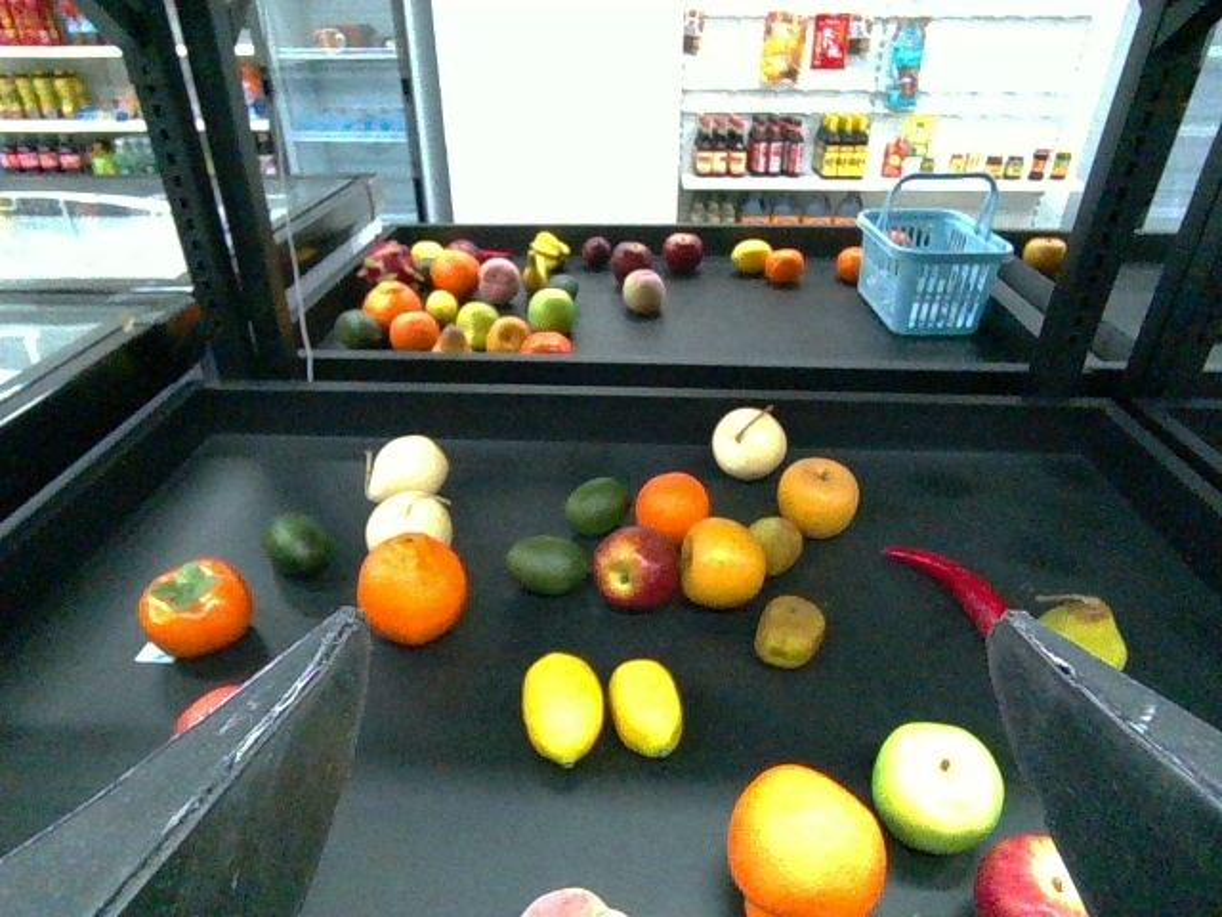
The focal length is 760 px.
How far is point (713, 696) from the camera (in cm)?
63.7
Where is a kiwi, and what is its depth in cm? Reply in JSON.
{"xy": [787, 627], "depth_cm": 65.2}
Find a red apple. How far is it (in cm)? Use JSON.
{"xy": [634, 566], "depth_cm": 69.7}
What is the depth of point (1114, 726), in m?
0.078
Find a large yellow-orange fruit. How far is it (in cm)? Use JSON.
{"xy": [806, 841], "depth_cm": 44.2}
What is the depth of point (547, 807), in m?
0.554
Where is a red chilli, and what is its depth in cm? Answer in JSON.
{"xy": [949, 579], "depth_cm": 73.9}
